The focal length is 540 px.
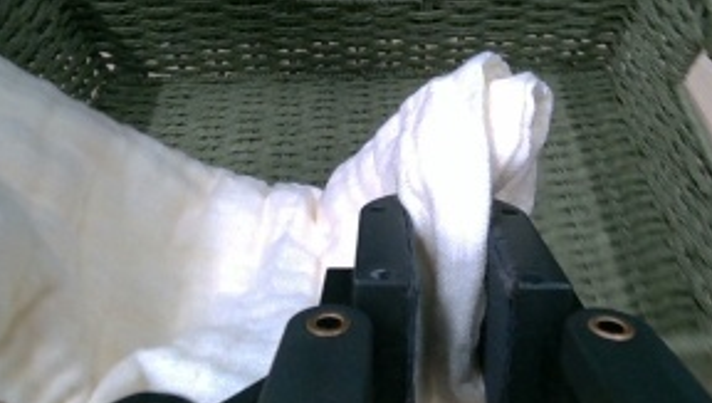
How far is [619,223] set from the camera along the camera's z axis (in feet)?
1.07

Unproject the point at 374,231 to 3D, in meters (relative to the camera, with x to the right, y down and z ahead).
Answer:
(0.003, 0.005, 0.086)

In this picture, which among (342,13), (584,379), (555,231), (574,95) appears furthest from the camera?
(574,95)

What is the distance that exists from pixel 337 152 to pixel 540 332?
0.30 meters

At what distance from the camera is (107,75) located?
0.40 m

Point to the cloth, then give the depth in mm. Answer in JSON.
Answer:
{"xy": [456, 201], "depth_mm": 84}

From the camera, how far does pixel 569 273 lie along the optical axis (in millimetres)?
307

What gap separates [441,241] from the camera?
86mm

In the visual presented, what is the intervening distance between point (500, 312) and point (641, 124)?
326mm

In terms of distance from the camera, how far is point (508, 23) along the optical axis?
14.45 inches

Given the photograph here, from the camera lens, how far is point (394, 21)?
14.35 inches

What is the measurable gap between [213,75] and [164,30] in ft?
0.16

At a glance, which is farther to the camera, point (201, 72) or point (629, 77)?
point (201, 72)

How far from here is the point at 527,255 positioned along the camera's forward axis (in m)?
0.08

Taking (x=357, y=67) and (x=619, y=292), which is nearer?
(x=619, y=292)

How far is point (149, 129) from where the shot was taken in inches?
14.86

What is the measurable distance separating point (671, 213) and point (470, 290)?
0.934 ft

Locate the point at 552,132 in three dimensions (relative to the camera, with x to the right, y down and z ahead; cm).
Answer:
(13.8, -4.9, 37.0)
